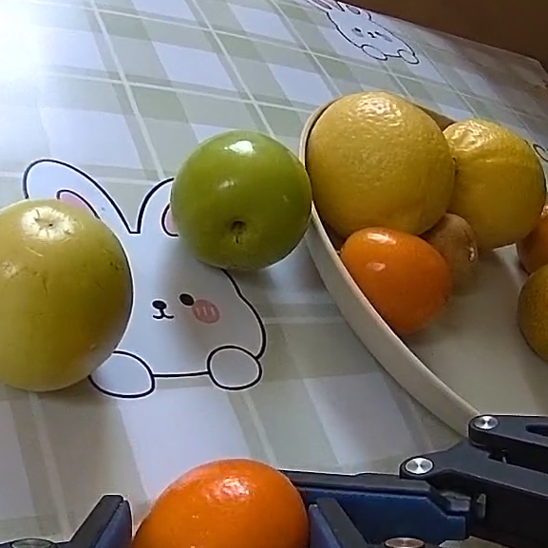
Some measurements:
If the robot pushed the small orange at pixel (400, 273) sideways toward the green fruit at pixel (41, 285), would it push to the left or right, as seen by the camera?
left
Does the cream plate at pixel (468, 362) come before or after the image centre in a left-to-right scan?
after
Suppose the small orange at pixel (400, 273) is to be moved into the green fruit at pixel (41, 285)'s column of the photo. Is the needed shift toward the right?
no
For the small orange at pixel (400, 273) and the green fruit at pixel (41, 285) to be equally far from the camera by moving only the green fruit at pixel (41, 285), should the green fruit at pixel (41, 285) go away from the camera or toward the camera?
away from the camera
